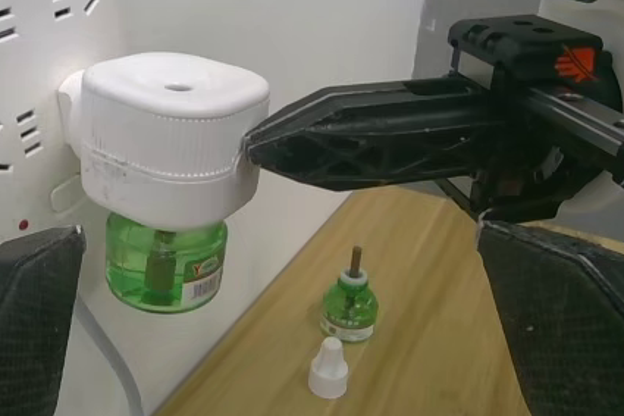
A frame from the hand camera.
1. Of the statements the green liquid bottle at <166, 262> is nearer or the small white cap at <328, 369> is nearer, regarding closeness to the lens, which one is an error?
The small white cap is nearer.
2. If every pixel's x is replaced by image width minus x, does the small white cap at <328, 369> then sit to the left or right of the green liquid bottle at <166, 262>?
Left.
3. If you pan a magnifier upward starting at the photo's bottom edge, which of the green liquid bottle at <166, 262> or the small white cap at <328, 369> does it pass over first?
The small white cap.
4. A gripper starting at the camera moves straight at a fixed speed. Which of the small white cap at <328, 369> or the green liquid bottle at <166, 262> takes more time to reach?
The small white cap.
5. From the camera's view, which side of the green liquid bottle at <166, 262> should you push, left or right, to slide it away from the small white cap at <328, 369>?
Right.
